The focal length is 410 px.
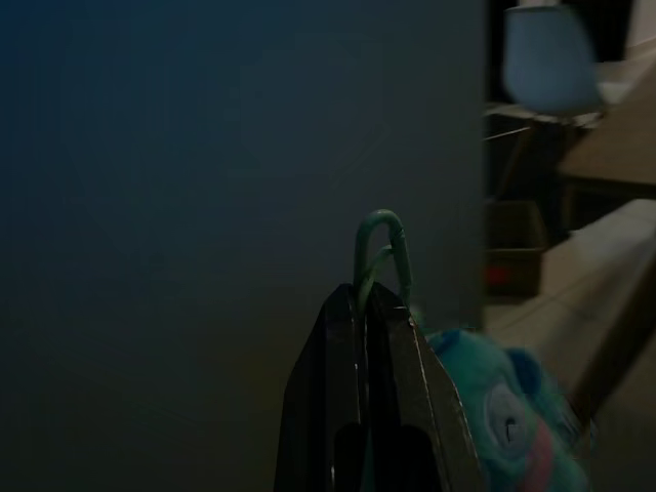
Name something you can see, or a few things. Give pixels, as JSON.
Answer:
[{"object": "green carabiner", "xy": [381, 243]}]

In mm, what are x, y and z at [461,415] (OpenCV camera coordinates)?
(22, 28, 69)

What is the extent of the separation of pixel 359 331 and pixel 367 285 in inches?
0.68

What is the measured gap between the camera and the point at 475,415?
111 millimetres

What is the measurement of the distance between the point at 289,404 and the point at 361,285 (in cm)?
4.0

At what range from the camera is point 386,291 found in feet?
0.324

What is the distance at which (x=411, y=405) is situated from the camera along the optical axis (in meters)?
0.069

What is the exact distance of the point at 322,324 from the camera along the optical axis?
3.39 inches

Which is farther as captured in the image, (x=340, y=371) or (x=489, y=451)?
(x=489, y=451)

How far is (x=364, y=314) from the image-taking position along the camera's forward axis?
0.097 meters

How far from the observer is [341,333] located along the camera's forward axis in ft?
0.270

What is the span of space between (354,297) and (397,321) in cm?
1.7

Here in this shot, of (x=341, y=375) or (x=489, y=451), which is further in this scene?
(x=489, y=451)

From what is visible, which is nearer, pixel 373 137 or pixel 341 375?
pixel 341 375

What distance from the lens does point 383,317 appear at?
0.088m

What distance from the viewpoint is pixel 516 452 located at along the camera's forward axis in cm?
11.4

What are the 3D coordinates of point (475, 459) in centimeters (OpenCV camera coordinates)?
(2.2, 3.3, 6.3)
